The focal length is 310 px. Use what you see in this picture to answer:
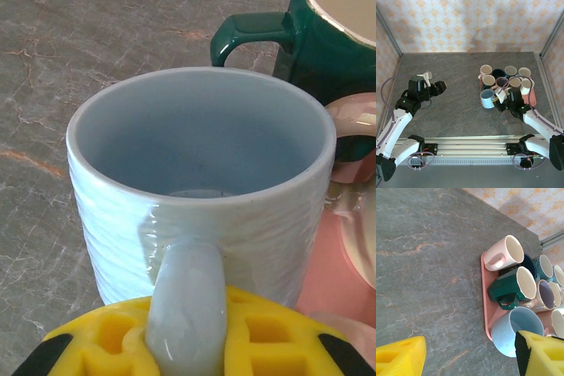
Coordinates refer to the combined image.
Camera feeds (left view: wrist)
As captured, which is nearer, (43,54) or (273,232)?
(273,232)

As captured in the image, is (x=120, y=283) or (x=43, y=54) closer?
(x=120, y=283)

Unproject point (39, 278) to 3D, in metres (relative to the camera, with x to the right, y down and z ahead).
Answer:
(-0.092, 0.056, 0.190)

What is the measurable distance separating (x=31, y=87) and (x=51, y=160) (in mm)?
75

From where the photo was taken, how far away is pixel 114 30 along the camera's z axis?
0.909 feet

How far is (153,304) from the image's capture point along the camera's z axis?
0.068 m

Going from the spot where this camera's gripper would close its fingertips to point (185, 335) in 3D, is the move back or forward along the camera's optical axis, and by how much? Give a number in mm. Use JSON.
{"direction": "back", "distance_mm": 33}

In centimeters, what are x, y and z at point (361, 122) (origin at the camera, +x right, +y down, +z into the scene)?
(6.5, -2.5, 11.3)

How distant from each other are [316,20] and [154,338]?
0.397 ft

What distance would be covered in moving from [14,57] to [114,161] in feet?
0.691

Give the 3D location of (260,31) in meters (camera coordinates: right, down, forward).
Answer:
(0.031, -0.066, 0.127)

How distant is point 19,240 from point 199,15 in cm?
24.3

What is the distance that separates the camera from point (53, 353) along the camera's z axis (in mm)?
58

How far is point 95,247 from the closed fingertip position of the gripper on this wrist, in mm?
39

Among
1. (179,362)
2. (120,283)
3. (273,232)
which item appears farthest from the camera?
(120,283)

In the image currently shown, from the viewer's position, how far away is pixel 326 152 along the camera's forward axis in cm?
9.0

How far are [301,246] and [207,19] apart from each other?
252mm

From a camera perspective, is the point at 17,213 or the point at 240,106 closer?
the point at 240,106

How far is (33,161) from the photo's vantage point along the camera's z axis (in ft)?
0.734

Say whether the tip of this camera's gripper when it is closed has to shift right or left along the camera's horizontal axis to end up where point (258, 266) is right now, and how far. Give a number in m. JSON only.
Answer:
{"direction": "right", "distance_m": 0.019}

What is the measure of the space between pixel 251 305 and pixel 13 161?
0.213 metres

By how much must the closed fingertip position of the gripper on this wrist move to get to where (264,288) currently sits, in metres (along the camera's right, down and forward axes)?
(0.023, -0.002, 0.006)

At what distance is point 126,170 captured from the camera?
137mm

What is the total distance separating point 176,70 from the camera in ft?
0.450

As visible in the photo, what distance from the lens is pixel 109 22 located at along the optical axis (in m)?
0.281

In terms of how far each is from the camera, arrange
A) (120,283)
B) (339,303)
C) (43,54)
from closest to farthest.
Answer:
1. (120,283)
2. (339,303)
3. (43,54)

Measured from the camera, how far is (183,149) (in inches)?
5.99
